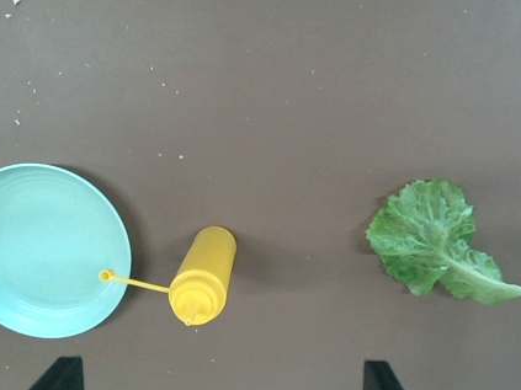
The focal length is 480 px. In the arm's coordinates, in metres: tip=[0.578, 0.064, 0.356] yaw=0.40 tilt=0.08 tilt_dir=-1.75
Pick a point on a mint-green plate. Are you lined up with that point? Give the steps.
Mint-green plate: pixel (36, 233)
Spot straight below the gripper: (260, 193)
Error right in the image: about -0.250 m
Error up in the image: about -0.044 m
Image right, in the arm's axes = (cos(yaw), sin(yaw)) = (cos(0.40), sin(0.40)) = (0.921, 0.389)
Image up, in the arm's axes = (-sin(yaw), cos(yaw)) = (-0.389, 0.921)
Move = error right * image right + error up * image up = -0.250 * (0.921, 0.389) + (-0.044) * (-0.389, 0.921) = (-0.213, -0.138) m
New position = tip + move = (0.578, 0.064) + (-0.213, -0.138) = (0.365, -0.074) m
Length of the move = sqrt((-0.213)^2 + (-0.138)^2) = 0.254 m
Lined up (within 0.02 m)? 0.254 >= 0.02, so no
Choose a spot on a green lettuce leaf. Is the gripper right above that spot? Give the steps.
Green lettuce leaf: pixel (421, 231)
Spot straight below the gripper: (260, 193)
Error right in the image: about 0.170 m
Error up in the image: about -0.038 m
Image right, in the arm's axes = (cos(yaw), sin(yaw)) = (cos(0.40), sin(0.40)) = (0.921, 0.389)
Image up, in the arm's axes = (-sin(yaw), cos(yaw)) = (-0.389, 0.921)
Move = error right * image right + error up * image up = 0.170 * (0.921, 0.389) + (-0.038) * (-0.389, 0.921) = (0.171, 0.031) m
New position = tip + move = (0.578, 0.064) + (0.171, 0.031) = (0.749, 0.095) m
Length of the move = sqrt(0.171^2 + 0.031^2) = 0.174 m
Lined up (within 0.02 m)? 0.174 >= 0.02, so no
